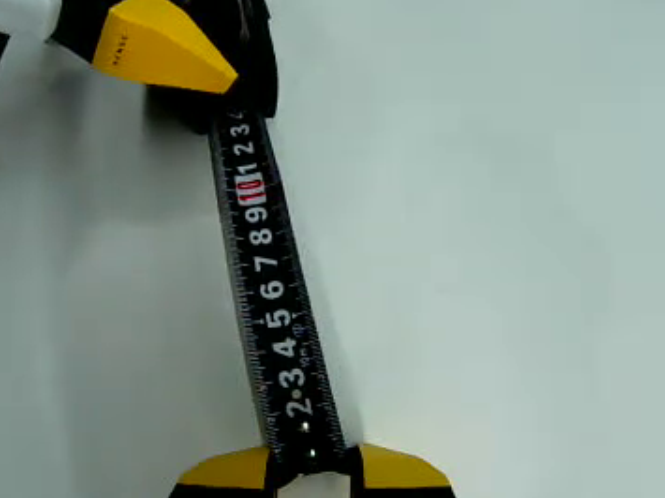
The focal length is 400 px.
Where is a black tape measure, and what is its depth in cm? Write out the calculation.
Location: (283, 358)
Edges: (236, 302), (303, 285)
Size in pixels = sqrt((303 - 236)**2 + (302 - 285)**2) = 69 px
True size ~ 2.2 cm
Depth = focal length * true size / size in pixels = 400 * 2.2 / 69 = 12.8 cm
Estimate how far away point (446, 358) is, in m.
0.133
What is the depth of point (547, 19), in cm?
18.1
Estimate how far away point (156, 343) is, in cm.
14.1
